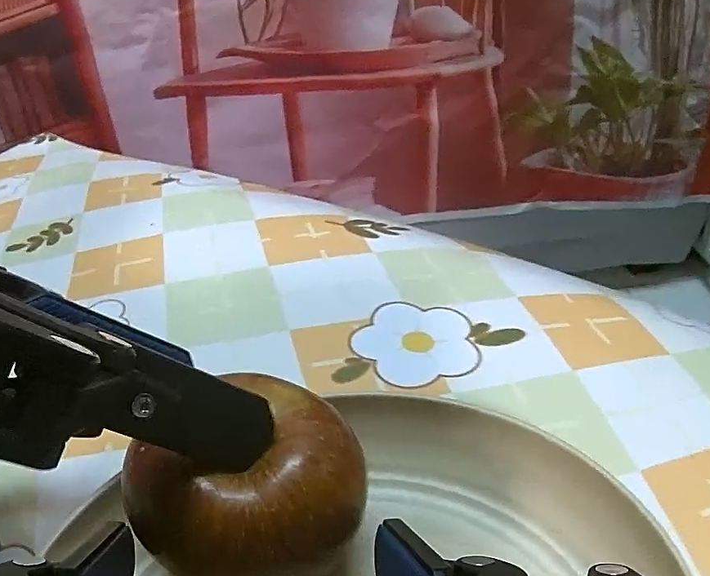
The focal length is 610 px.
Q: Depth check: which is nearer the camera, the spot at pixel <332, 396> or the spot at pixel <616, 271>?
A: the spot at pixel <332, 396>
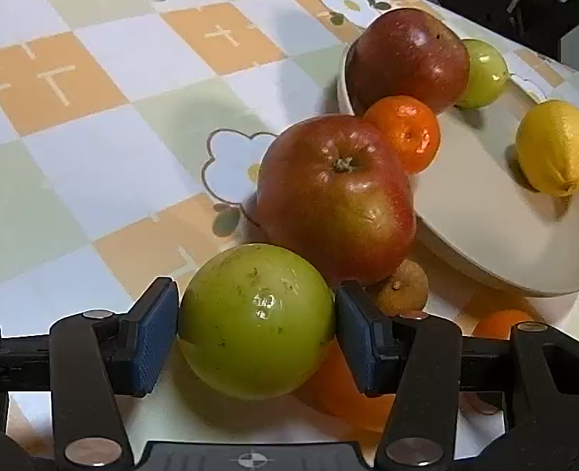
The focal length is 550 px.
Q: Depth check: which is nearer the camera, the spot at pixel <311, 109> or the spot at pixel <186, 451>?
A: the spot at pixel <186, 451>
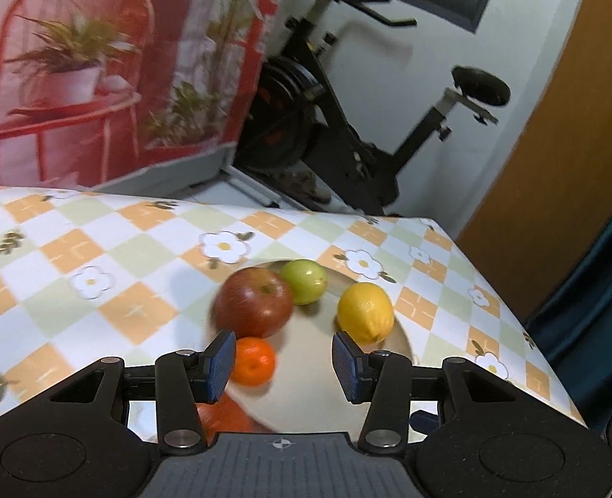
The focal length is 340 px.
Q: Depth check: which is nearer the camera, the spot at pixel <321, 121> or the spot at pixel <57, 165>?
A: the spot at pixel <57, 165>
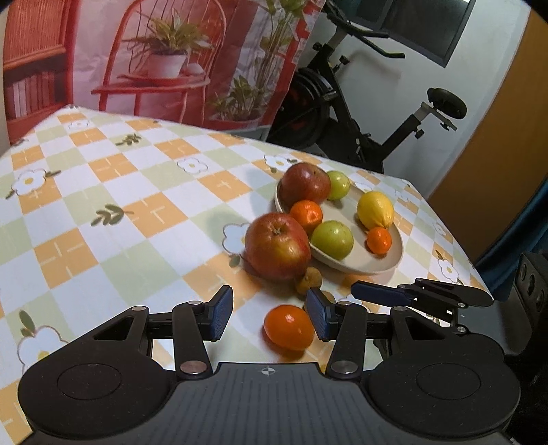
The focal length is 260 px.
Q: Depth check: which is nearer the camera, the spot at pixel <198, 100> or the spot at pixel <299, 195>?
A: the spot at pixel <299, 195>
